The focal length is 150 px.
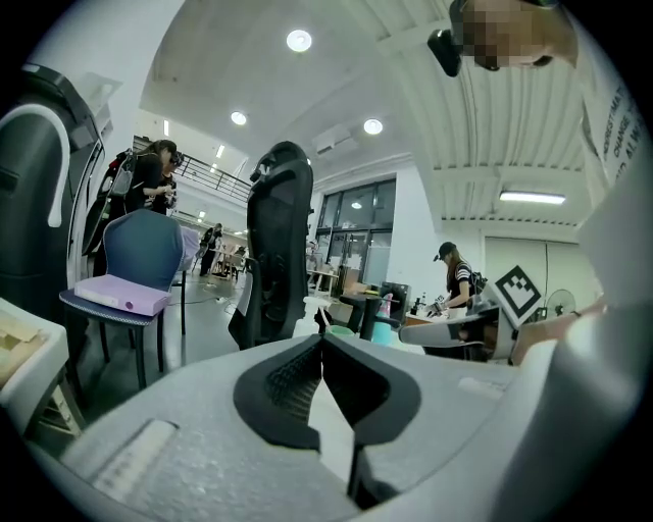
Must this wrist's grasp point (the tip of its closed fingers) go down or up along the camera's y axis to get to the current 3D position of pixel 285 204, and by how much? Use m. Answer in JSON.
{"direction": "up", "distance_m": 0.221}

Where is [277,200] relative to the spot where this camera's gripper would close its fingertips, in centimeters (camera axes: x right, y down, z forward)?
(-16.2, -24.9, 37.2)

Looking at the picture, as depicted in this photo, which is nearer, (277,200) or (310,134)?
(277,200)

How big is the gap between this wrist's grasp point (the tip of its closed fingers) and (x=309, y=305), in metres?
0.176

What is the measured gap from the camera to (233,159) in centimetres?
451.0

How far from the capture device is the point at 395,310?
2.907m

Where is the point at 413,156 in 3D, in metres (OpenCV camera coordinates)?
(1.142, -1.299, 1.570)

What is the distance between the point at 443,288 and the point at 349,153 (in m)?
4.871

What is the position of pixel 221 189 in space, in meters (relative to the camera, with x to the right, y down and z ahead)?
(-3.462, -2.399, 4.452)

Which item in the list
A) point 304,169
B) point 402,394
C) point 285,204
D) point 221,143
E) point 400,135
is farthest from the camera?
point 221,143

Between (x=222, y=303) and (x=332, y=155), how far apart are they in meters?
5.380

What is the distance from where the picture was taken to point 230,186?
4.602m

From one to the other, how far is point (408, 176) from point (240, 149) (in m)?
5.857

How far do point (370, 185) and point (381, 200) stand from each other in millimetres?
845

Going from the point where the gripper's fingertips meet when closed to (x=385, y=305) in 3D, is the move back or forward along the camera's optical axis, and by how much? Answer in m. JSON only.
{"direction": "forward", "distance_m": 0.367}

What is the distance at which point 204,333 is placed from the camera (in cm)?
102.7

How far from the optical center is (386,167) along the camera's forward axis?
4.421 metres

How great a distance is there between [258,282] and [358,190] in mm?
5859

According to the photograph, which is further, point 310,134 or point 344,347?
point 310,134

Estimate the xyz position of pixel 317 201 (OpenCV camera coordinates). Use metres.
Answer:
(-0.238, -2.526, 6.477)

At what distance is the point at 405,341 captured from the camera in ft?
0.558

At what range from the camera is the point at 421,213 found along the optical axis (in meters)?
3.575

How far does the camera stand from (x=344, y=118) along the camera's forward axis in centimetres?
333.3

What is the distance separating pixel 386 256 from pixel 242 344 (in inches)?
176.36

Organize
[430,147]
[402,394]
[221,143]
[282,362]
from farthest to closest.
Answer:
[221,143], [430,147], [282,362], [402,394]

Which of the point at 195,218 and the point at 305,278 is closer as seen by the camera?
the point at 305,278

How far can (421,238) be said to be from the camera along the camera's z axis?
137.91 inches
